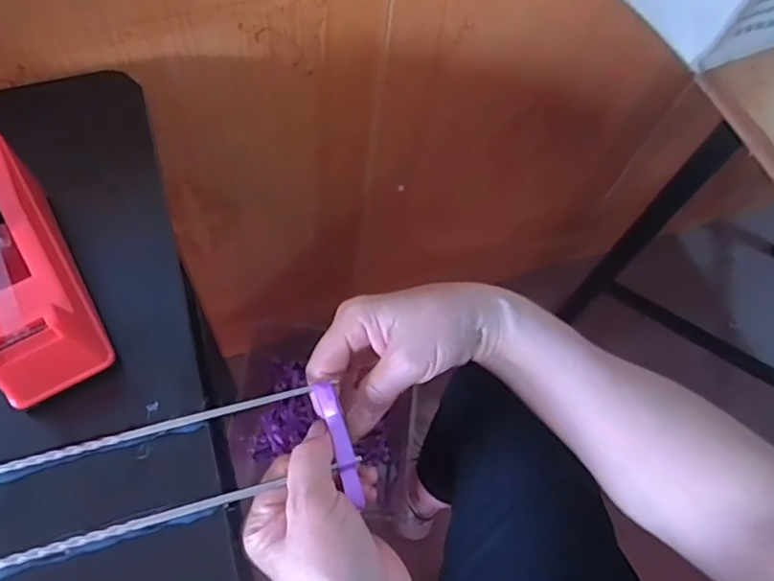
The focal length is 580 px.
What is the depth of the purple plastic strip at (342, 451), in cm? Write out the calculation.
Edges: (318, 381), (359, 509)
Real span ≈ 7.5 cm
Span in pixels = √((359 − 318)² + (509 − 381)²) = 134 px
Depth = focal length × real span ÷ span in pixels = 580 × 7.5 ÷ 134 = 32.5 cm
